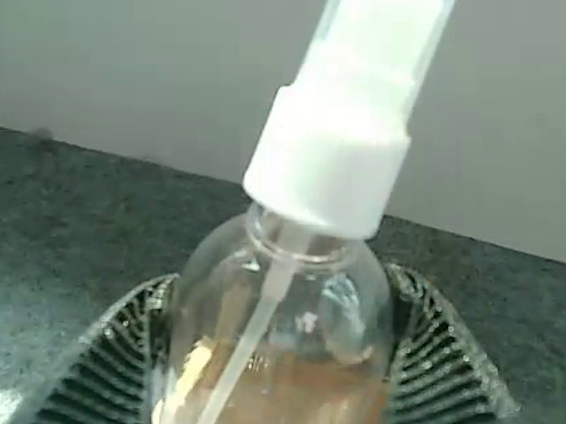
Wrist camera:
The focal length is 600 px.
The 3D distance between the capped bottle at 262,384 and point 171,212 comes to 19 centimetres.
The distance from the camera to point 105,351 is 10 centimetres.
The segment joining point 105,351 and point 24,261 has a length of 18 centimetres.
The real-world distance between point 32,355 and point 371,183 is approximately 17 centimetres.
Looking through the camera, the capped bottle at 262,384 is about 11 centimetres away.
The z-distance from the camera to point 32,355 is 22 centimetres.
distance from point 236,10 to point 42,187 is roughly 13 centimetres
